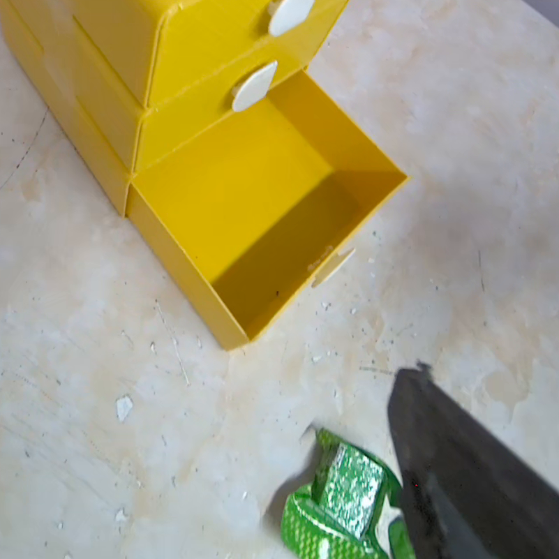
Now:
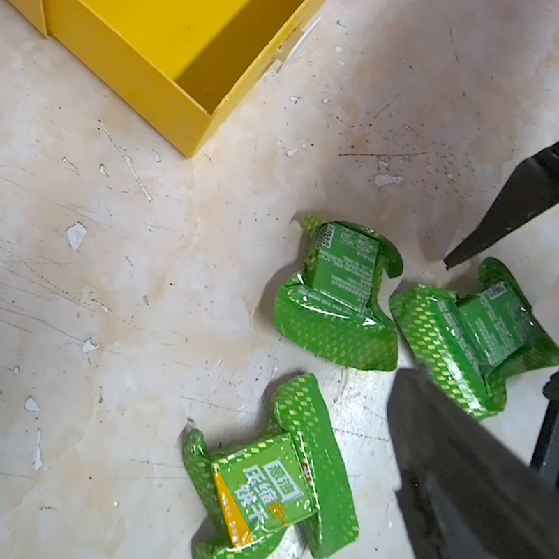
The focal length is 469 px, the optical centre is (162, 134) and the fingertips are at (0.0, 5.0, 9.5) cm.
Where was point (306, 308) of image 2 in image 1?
[311, 522]
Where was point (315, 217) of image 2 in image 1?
[330, 431]
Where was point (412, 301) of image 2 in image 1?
[407, 536]
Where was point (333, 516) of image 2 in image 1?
out of view
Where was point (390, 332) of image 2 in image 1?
out of view
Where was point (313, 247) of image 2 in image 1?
[324, 461]
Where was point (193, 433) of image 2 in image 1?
out of view
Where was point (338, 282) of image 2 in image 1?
[342, 502]
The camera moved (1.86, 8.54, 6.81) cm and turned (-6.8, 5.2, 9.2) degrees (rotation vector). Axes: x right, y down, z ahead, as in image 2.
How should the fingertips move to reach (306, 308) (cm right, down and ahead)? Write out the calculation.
Match in image 1: (311, 522)
Lens distortion: small, but non-square pixels can throw off triangulation
Estimated depth: about 25.5 cm
Right of the camera: about 7.9 cm
Down from the camera: about 8.9 cm
Offset = (right, down, depth) - fingertips = (7.9, 8.9, 25.5) - (0.0, 5.0, 9.5) = (7.9, 3.9, 16.0) cm
Would closing now pinch that exact spot? no
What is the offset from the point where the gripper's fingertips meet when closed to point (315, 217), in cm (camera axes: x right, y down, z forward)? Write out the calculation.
Match in image 1: (330, 431)
Lens distortion: small, but non-square pixels can throw off triangulation
Estimated depth: about 27.7 cm
Right of the camera: about 9.1 cm
Down from the camera: about 4.6 cm
Offset = (right, down, depth) - fingertips = (9.1, 4.6, 27.7) - (0.0, 5.0, 9.5) = (9.1, -0.4, 18.2) cm
Would closing now pinch that exact spot? no
